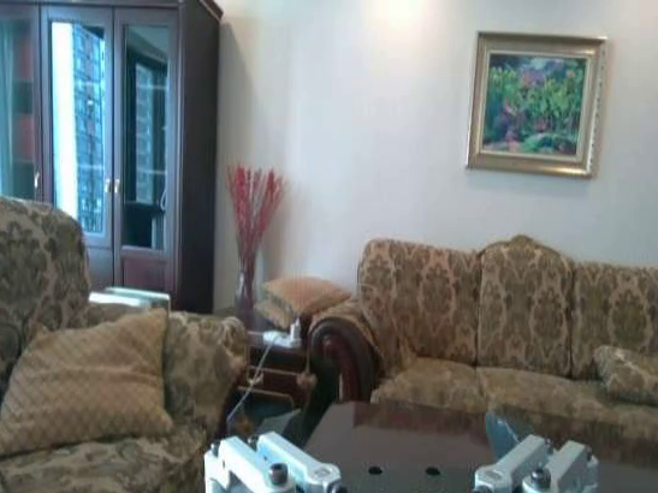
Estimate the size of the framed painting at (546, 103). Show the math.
Real span ≈ 78.8 cm
Edge pixels: (473, 97), (599, 108)
Apparent span = √((599 - 473)² + (108 - 97)²) = 126 px
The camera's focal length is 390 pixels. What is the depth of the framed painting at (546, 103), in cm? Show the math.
Depth = focal length · real span / apparent span = 390 · 78.8 / 126 = 243.9 cm
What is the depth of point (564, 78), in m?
2.471
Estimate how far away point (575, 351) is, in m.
2.239
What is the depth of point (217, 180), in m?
2.890
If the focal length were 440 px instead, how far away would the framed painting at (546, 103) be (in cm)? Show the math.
Depth = focal length · real span / apparent span = 440 · 78.8 / 126 = 275.2 cm
